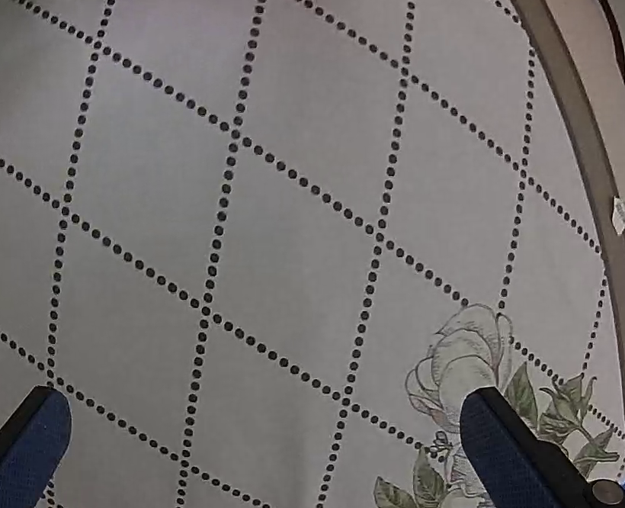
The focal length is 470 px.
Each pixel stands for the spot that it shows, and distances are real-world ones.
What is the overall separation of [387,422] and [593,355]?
114 mm

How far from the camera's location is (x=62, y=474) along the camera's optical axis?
0.556ft

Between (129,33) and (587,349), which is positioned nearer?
(129,33)

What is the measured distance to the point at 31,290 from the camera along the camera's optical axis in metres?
0.162

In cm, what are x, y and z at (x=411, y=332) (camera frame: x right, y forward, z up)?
(4.1, 18.6, -3.2)

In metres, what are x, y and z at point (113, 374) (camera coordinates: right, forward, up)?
(-0.078, 0.170, -0.049)

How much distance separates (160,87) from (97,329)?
98 millimetres

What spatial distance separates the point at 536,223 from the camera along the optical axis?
19.2cm

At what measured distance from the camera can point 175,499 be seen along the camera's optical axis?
0.583 ft

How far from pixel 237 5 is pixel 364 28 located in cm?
5.2

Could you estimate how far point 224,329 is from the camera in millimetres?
175

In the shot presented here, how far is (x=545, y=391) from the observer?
0.200 metres

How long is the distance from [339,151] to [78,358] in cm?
13.2

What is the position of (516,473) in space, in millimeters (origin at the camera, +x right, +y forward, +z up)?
(42, 81, -44)

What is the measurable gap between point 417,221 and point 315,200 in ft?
0.137

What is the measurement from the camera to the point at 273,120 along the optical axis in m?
0.171

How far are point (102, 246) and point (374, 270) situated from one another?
0.106m

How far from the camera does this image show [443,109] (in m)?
0.181

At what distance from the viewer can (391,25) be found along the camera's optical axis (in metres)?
0.175
